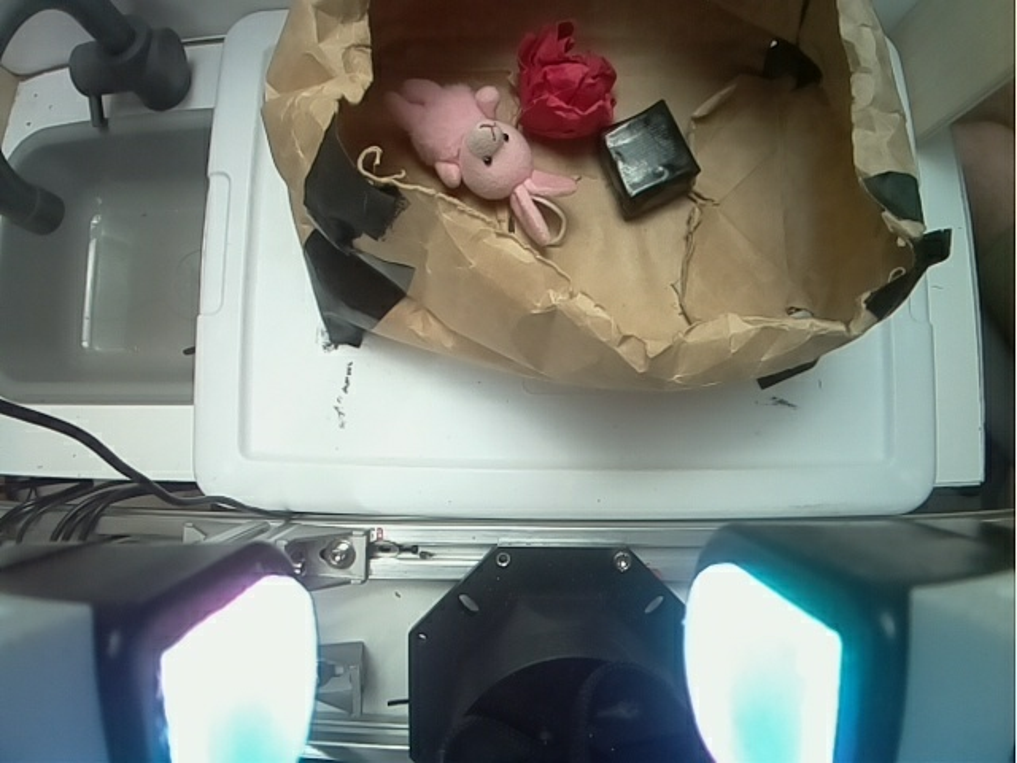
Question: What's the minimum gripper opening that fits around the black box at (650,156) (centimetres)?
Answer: 4.4

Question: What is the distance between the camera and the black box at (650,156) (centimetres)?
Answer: 27.0

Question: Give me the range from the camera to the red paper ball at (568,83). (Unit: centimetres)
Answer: 25.5

